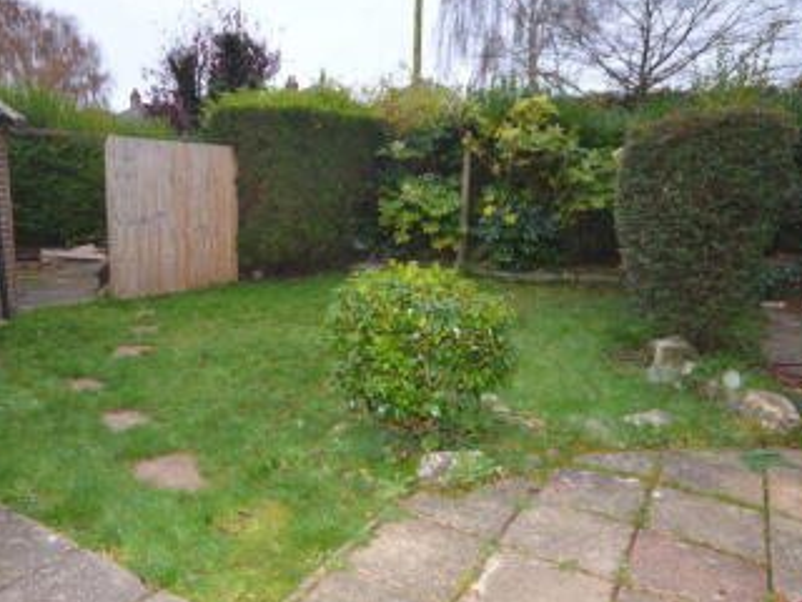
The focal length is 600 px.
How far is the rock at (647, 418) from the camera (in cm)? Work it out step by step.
Edges: (622, 418), (673, 418)
Physical size ≈ 27.9 cm
Size in pixels = 673 - 622 = 51 px
Distance from the camera = focal length · physical size / size in pixels = 600 · 27.9 / 51 = 328.2 cm
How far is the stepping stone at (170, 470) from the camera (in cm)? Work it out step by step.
Edges: (132, 472), (201, 472)
Physical size ≈ 30.7 cm
Size in pixels = 201 - 132 = 69 px
Distance from the camera = focal length · physical size / size in pixels = 600 · 30.7 / 69 = 267.0 cm
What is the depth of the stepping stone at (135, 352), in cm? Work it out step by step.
Edges: (112, 351), (151, 350)
Physical size ≈ 31.7 cm
Size in pixels = √((151 - 112)² + (351 - 350)²) = 39 px
Distance from the camera = focal length · physical size / size in pixels = 600 · 31.7 / 39 = 487.7 cm
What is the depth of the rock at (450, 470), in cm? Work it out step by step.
Edges: (415, 471), (495, 467)
Physical size ≈ 36.1 cm
Size in pixels = √((495 - 415)² + (471 - 467)²) = 80 px
Distance from the camera = focal length · physical size / size in pixels = 600 · 36.1 / 80 = 270.8 cm
